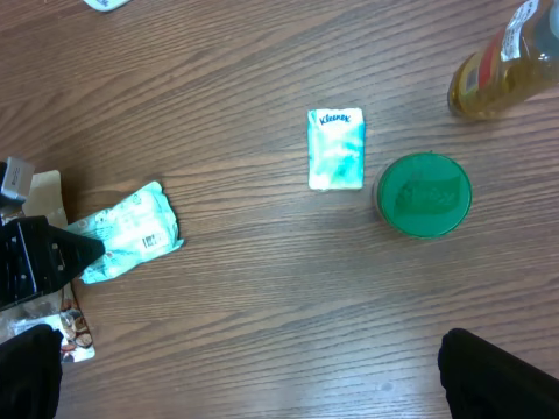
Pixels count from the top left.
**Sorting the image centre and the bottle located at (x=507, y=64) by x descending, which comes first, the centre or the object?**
the object

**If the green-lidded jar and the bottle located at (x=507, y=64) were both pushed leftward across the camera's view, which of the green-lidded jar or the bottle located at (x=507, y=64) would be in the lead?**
the green-lidded jar

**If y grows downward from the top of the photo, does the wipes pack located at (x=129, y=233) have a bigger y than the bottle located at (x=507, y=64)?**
yes

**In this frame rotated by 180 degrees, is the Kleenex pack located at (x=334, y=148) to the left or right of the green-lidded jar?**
right

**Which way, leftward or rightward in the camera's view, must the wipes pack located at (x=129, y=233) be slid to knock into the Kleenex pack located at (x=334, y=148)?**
rightward

